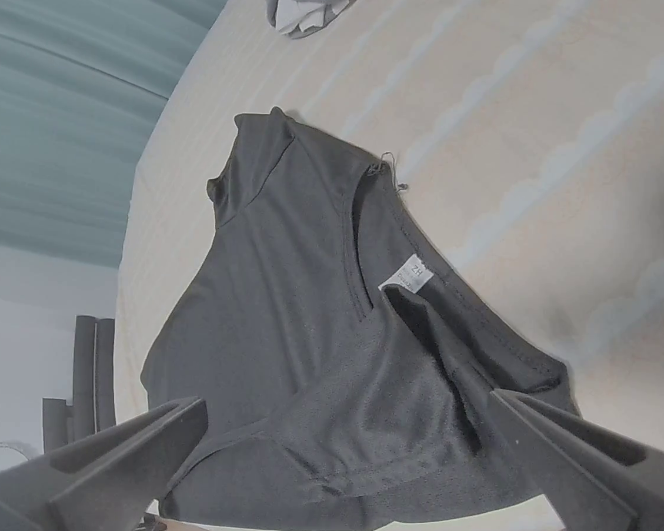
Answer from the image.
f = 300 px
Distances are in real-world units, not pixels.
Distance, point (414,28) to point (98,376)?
253.9 centimetres.
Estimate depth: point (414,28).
21.3 centimetres.
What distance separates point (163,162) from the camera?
81.8 centimetres.
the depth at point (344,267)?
22.2 centimetres.
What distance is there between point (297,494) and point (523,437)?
22.0 centimetres.
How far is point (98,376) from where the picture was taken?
178.9 centimetres.
